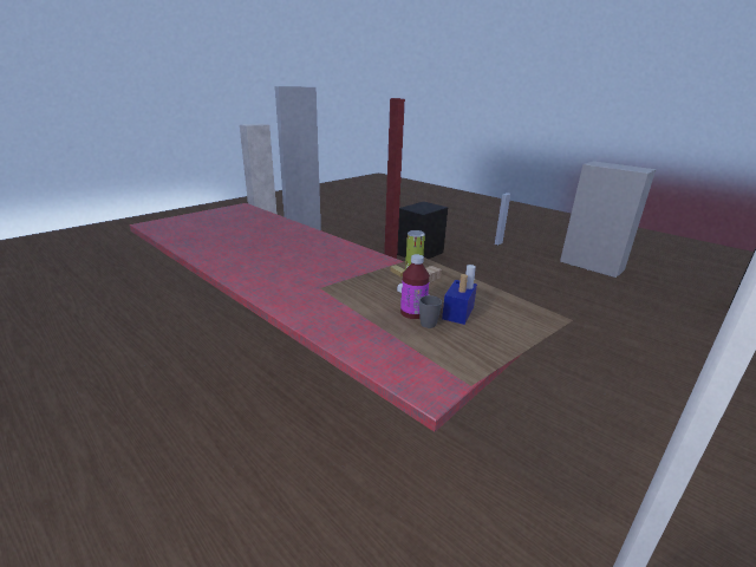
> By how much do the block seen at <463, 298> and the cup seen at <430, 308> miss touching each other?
1.8 centimetres
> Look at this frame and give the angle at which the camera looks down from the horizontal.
26 degrees
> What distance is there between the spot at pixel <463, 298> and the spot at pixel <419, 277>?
12.0 centimetres
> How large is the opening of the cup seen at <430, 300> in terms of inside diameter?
5.0 centimetres
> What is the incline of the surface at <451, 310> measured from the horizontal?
90 degrees
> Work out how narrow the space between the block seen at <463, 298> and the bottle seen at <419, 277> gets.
4.4 centimetres
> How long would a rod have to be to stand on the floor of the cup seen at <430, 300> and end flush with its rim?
6.4 centimetres
